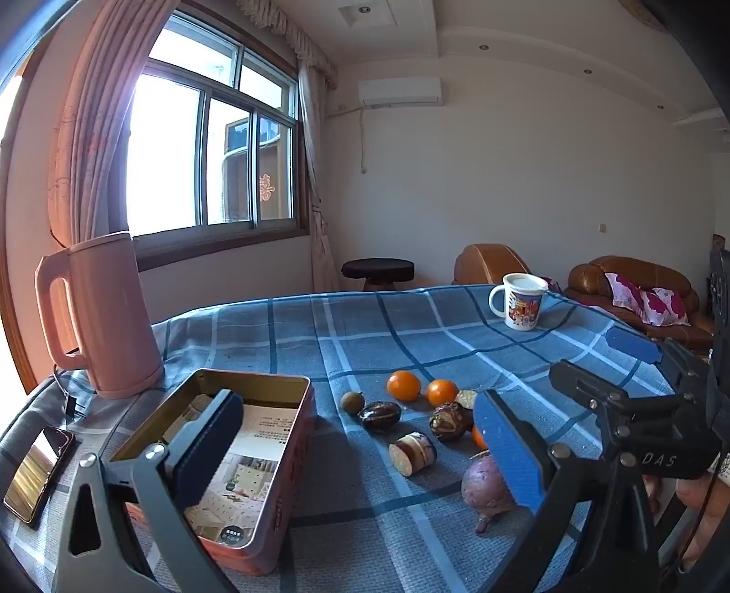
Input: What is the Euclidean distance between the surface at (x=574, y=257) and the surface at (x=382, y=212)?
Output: Best guess: 1.97m.
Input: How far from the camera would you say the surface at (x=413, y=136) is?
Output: Depth: 2.18m.
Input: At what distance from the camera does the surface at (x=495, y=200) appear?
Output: 2.17m or so.
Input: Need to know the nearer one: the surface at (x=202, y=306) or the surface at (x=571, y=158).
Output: The surface at (x=202, y=306), by the look of it.
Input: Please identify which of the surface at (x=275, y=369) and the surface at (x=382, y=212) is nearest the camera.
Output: The surface at (x=275, y=369), I think.
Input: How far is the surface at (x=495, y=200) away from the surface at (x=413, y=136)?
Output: 0.96m or so.
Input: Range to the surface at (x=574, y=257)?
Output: About 2.09m.
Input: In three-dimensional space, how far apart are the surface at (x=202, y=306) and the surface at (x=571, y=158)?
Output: roughly 3.27m
